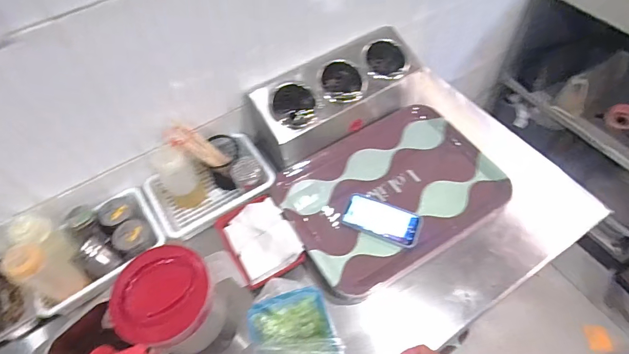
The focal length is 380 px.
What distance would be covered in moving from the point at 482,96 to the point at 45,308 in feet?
5.280

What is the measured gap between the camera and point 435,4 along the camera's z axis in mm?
1033

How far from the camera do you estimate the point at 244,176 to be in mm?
827

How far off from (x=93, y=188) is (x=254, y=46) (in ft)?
1.425

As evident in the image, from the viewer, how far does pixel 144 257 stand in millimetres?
561

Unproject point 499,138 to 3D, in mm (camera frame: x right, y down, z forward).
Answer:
(469, -98, 977)

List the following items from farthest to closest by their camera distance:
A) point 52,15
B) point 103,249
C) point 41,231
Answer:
point 103,249 → point 41,231 → point 52,15

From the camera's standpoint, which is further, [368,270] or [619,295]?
[619,295]

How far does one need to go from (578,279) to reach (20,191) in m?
2.005

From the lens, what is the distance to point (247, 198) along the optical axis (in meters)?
0.842

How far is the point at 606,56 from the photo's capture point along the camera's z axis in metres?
1.456

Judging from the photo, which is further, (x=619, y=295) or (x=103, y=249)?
(x=619, y=295)

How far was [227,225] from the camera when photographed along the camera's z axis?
2.720ft

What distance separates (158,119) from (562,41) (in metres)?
1.492

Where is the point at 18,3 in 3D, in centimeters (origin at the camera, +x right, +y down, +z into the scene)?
(-38.5, -22.6, 50.0)

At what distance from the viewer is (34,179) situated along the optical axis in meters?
0.728

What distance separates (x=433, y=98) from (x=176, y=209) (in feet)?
2.428

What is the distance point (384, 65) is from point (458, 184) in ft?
1.145

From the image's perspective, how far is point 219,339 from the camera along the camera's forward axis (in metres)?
0.706

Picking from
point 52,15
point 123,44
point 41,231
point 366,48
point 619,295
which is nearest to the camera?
point 52,15

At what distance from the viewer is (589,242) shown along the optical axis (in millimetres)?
1614

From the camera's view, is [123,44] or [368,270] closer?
[123,44]

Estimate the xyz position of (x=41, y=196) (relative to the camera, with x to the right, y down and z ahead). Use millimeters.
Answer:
(-535, 38, 755)
